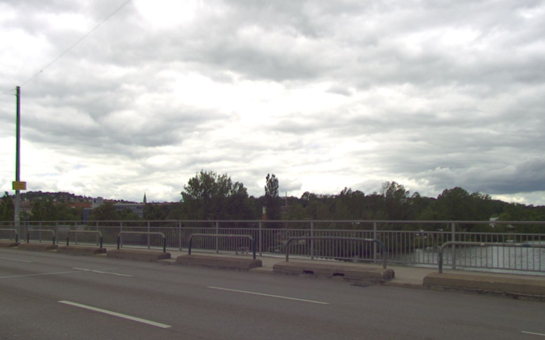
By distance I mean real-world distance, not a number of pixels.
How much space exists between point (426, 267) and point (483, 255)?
1448 mm

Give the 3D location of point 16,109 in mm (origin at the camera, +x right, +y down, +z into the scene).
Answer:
(-18565, -4241, 32059)

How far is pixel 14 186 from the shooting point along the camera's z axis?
1227 inches

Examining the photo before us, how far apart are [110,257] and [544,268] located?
561 inches

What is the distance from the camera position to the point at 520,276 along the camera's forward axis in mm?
9279

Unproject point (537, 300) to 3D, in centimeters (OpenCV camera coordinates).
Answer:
(487, 235, 847)

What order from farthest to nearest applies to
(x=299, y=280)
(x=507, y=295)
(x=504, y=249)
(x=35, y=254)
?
(x=35, y=254), (x=504, y=249), (x=299, y=280), (x=507, y=295)

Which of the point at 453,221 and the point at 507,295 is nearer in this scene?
the point at 507,295

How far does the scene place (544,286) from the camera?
8.65 m

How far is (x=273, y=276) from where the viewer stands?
11.6 metres

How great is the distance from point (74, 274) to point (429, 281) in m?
8.65

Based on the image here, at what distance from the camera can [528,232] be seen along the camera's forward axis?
37.7ft

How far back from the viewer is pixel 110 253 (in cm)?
1736

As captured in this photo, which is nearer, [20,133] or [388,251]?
[388,251]

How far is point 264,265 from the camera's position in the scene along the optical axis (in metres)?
13.3

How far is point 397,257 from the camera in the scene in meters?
13.2

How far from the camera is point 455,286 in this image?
948 centimetres

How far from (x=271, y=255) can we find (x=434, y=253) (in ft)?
21.7

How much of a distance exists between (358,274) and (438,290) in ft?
6.37

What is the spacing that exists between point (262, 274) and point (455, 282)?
477 cm

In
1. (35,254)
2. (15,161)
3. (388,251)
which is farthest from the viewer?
(15,161)

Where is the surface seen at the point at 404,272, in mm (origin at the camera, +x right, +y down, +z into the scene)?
(3362, 2549, 11592)

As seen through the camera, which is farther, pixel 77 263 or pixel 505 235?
pixel 77 263
